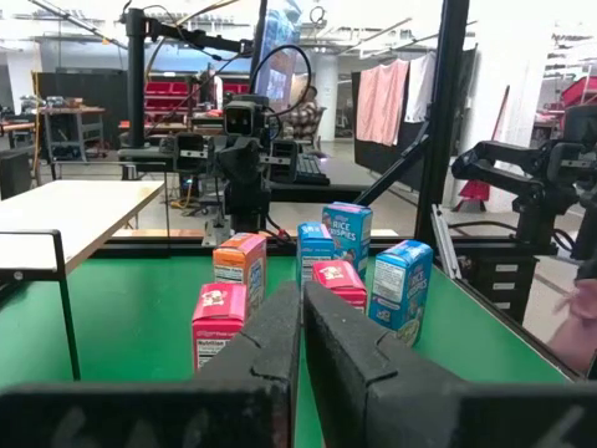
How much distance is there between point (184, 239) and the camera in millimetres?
798

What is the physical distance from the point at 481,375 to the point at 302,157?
1181 millimetres

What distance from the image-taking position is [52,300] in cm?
56.3

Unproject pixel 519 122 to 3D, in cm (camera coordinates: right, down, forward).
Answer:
(183.5, -84.8, 352.3)

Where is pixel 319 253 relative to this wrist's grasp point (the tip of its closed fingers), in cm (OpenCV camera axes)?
(2.4, 1.7, 40.3)

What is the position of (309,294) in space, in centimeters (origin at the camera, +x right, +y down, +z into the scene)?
(0.2, 1.7, 9.7)

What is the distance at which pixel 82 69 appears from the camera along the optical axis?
14.254 feet

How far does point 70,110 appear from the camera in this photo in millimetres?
4302

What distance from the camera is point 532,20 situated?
3.351m

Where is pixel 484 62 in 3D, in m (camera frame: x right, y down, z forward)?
(1.596, -1.393, 3.619)

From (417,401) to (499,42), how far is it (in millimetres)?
4163

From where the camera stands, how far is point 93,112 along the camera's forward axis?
14.470 feet

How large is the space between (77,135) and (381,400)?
5.175 metres

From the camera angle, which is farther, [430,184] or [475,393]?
[430,184]

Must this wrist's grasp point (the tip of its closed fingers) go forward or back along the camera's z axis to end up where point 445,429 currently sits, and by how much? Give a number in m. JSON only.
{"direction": "back", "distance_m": 0.070}

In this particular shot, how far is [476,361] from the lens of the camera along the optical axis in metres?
0.489

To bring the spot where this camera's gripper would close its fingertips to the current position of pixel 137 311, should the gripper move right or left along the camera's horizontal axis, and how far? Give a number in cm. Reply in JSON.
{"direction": "left", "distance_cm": 22.8}

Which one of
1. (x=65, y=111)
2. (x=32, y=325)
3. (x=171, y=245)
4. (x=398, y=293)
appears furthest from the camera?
(x=65, y=111)

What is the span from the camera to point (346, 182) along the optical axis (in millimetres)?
1232

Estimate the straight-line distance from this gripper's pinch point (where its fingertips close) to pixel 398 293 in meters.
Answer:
0.363

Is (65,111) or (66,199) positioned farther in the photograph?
(65,111)

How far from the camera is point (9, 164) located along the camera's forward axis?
343.3 centimetres

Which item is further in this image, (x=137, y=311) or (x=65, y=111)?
(x=65, y=111)

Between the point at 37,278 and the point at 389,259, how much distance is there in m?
0.347

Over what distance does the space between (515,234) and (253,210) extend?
55.8cm

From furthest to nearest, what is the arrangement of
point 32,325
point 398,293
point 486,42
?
1. point 486,42
2. point 32,325
3. point 398,293

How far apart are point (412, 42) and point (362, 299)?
4.834m
